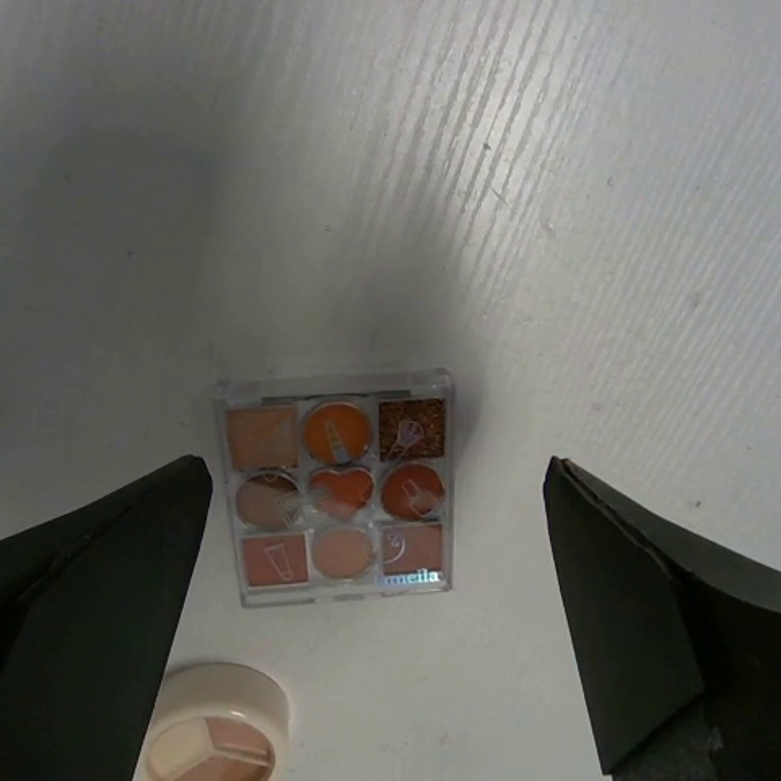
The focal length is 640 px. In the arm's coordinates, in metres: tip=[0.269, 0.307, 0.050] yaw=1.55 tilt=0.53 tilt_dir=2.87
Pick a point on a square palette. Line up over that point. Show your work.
Square palette: at (339, 490)
Spot straight below the gripper: (363, 417)
Offset right in the image: about -0.007 m
Offset up in the image: about -0.023 m
Image right, in the arm's axes = (cos(yaw), sin(yaw)) = (cos(1.55), sin(1.55)) = (0.021, 1.000)
Image up, in the arm's axes = (-sin(yaw), cos(yaw)) = (-1.000, 0.021)
Move = offset right * image right + offset up * image up = -0.007 * (0.021, 1.000) + (-0.023) * (-1.000, 0.021) = (0.023, -0.007) m
Goal = tip + move = (0.269, 0.307) + (0.023, -0.007) = (0.292, 0.300) m
Distance to move = sqrt(0.023^2 + (-0.007)^2) = 0.024 m
Lined up already (within 0.02 m)? 0.024 >= 0.02, so no
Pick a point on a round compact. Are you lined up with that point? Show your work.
Round compact: at (215, 734)
Spot straight below the gripper: (363, 417)
Offset right in the image: about -0.050 m
Offset up in the image: about -0.107 m
Image right, in the arm's axes = (cos(yaw), sin(yaw)) = (cos(1.55), sin(1.55)) = (0.021, 1.000)
Image up, in the arm's axes = (-sin(yaw), cos(yaw)) = (-1.000, 0.021)
Move = offset right * image right + offset up * image up = -0.050 * (0.021, 1.000) + (-0.107) * (-1.000, 0.021) = (0.106, -0.052) m
Goal = tip + move = (0.269, 0.307) + (0.106, -0.052) = (0.375, 0.255) m
Distance to move = sqrt(0.106^2 + (-0.052)^2) = 0.118 m
Lined up (within 0.02 m)? 0.118 >= 0.02, so no
